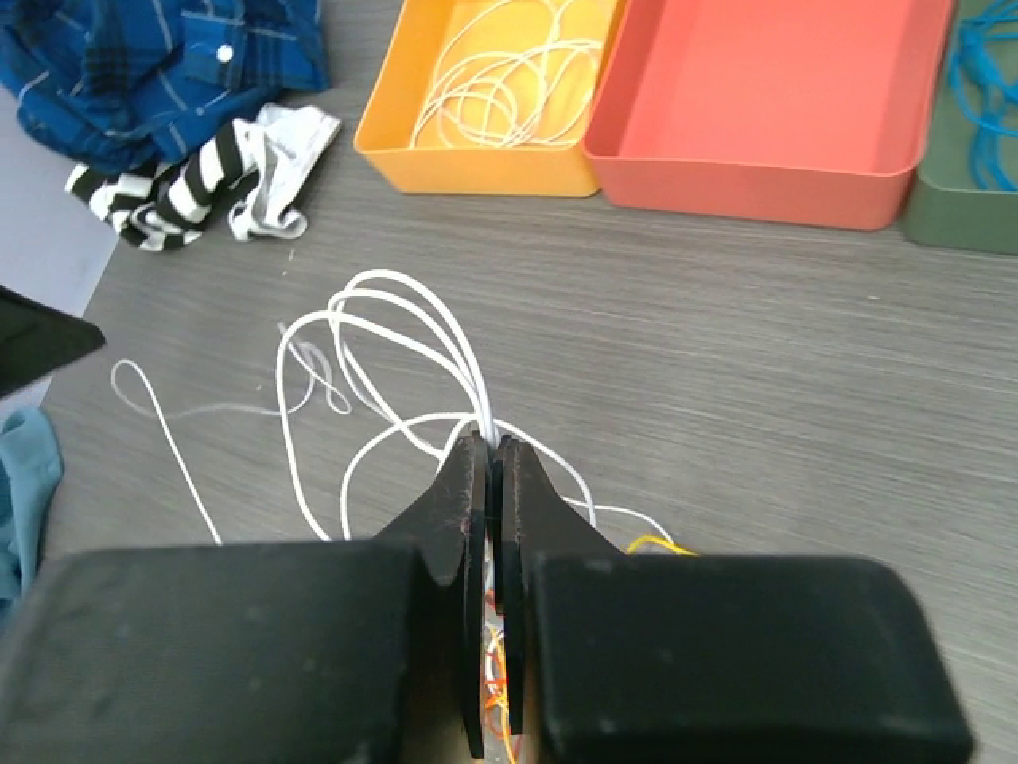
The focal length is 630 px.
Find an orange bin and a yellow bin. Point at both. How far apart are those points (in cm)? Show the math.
Orange bin: pixel (765, 110), depth ≈ 40.5 cm
Yellow bin: pixel (436, 159), depth ≈ 43.7 cm
Gap across the image ≈ 22.0 cm
Depth gap = 43.7 − 40.5 = 3.2 cm
Straight-line distance = √(gap across the image² + depth gap²) = √(22.0² + 3.2²) = 22.2 cm
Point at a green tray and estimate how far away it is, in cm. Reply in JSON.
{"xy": [948, 214], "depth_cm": 31.1}
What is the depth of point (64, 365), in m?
0.306
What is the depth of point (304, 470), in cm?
46.1
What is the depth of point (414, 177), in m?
0.471
